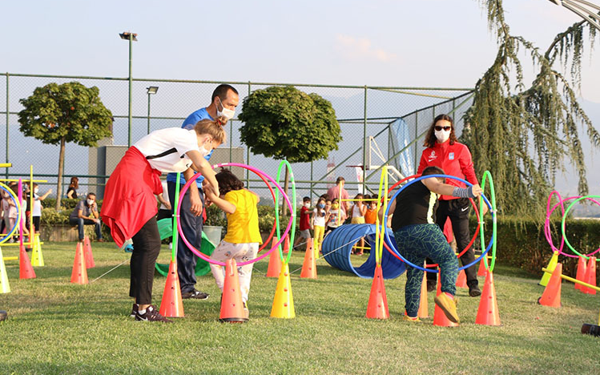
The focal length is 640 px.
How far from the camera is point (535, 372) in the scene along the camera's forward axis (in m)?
4.05

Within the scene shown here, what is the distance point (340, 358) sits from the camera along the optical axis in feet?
13.7

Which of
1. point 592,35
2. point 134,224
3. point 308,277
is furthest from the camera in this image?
point 592,35

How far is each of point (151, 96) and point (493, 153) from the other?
31.4ft

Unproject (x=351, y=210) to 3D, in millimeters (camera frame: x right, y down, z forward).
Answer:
(1271, 566, 15823)

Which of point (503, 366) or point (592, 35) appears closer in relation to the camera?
point (503, 366)

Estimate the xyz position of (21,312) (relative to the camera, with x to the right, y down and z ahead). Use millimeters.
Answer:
(-2411, 1085, 5552)

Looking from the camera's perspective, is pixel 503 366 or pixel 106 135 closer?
pixel 503 366

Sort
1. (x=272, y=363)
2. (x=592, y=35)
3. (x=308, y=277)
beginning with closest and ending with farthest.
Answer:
(x=272, y=363), (x=308, y=277), (x=592, y=35)

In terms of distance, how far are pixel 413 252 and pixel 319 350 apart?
68.9 inches

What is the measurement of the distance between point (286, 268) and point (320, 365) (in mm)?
1961

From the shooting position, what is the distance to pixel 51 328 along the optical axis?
475 centimetres

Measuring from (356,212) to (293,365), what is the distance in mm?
10653

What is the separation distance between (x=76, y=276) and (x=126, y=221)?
328cm

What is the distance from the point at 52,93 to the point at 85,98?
33.3 inches

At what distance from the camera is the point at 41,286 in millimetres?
7410

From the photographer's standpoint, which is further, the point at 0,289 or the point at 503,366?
the point at 0,289

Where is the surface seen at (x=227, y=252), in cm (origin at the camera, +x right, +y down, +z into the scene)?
(-67, 60, 591)

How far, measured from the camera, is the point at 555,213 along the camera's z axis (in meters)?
12.0

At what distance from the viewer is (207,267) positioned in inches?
327

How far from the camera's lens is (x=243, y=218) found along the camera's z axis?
5.92 metres

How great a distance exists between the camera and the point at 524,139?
38.1 feet

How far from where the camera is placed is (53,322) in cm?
502
